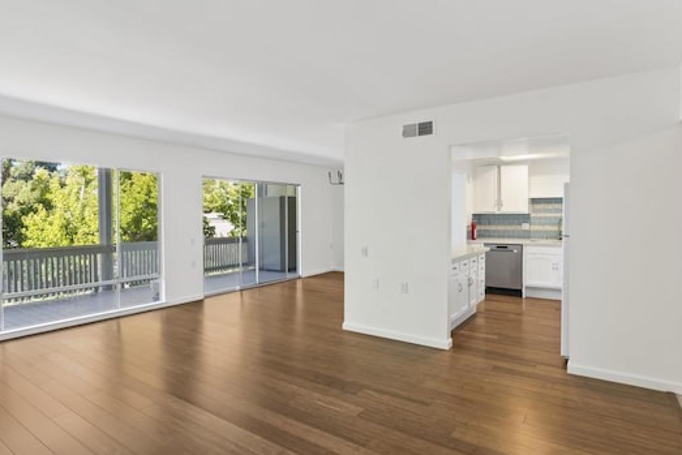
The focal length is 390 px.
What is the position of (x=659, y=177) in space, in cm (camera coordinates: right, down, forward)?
(266, -41, 315)

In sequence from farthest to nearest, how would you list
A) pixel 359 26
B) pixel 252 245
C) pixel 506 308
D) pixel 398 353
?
pixel 252 245 → pixel 506 308 → pixel 398 353 → pixel 359 26

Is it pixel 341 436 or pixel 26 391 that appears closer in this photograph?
pixel 341 436

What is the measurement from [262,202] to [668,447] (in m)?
7.32

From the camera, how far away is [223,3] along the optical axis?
222 centimetres

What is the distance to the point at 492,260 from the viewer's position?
697 cm

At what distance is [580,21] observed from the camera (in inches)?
92.9

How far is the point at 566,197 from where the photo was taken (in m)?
3.71

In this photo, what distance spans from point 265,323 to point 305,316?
67 cm

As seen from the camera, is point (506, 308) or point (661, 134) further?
point (506, 308)

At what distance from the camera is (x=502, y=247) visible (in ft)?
22.7

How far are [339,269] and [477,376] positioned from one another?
701 cm

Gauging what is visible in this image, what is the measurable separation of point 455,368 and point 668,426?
161 cm

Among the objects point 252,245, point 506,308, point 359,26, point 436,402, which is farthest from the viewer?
point 252,245

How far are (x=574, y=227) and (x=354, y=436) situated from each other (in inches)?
106

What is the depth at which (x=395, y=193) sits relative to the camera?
4612mm

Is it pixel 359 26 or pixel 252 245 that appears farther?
pixel 252 245

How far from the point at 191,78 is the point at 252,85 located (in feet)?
1.74

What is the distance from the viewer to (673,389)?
3.13 meters

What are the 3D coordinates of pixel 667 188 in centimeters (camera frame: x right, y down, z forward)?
(270, -32, 312)

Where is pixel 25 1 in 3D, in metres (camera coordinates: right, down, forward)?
(-1.78, -1.28, 2.23)

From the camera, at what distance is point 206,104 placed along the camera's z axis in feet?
14.0

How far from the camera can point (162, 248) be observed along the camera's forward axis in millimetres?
6473
